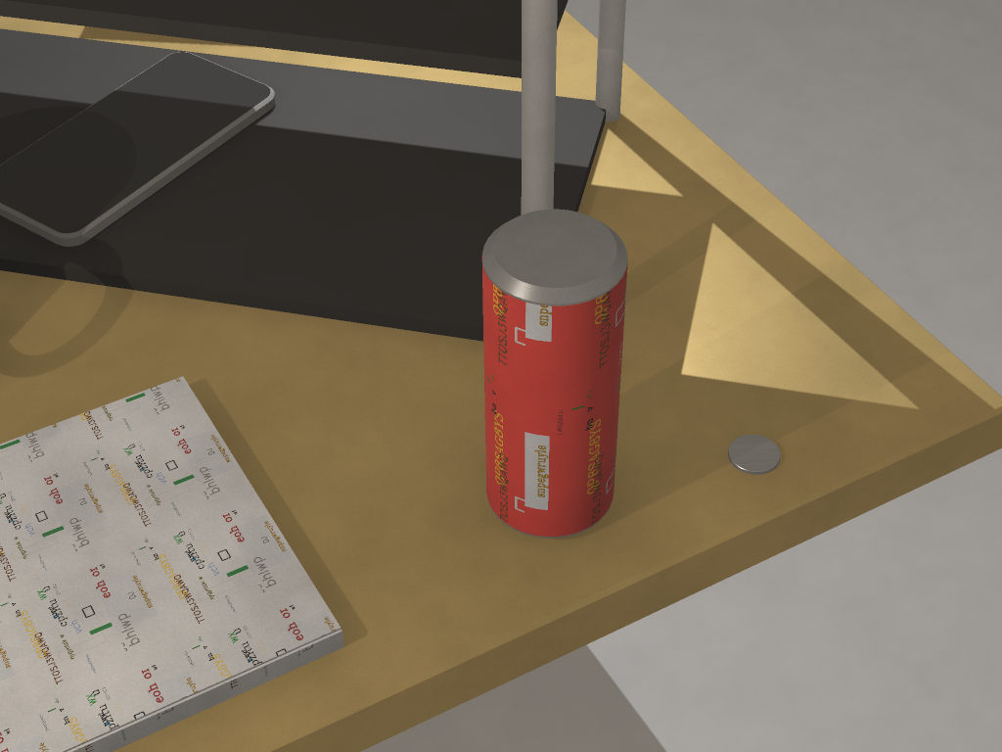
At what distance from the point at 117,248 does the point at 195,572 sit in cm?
21.5

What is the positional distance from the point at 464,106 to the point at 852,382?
272mm

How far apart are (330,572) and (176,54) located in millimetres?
371

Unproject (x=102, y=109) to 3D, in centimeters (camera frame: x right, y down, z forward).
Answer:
(-21.0, -14.1, 86.6)

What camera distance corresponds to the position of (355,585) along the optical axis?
65.4 cm

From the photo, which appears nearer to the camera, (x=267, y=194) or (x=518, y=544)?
(x=518, y=544)

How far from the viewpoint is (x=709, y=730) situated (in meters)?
1.425

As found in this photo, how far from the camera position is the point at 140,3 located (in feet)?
2.237

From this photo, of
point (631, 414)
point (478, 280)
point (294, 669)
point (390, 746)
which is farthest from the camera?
point (390, 746)

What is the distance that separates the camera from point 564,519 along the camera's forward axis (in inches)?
25.93

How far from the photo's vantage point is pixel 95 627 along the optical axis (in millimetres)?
626

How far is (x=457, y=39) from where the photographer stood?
2.166 feet

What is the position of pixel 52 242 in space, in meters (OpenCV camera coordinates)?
(-0.218, -0.065, 0.799)

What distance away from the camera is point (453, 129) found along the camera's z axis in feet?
2.837

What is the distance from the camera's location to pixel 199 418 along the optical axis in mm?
707

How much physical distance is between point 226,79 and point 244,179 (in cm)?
8.0

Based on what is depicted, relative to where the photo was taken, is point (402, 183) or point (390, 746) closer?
point (402, 183)

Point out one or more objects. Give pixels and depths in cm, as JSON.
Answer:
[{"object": "phone", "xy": [127, 147], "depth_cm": 84.1}]
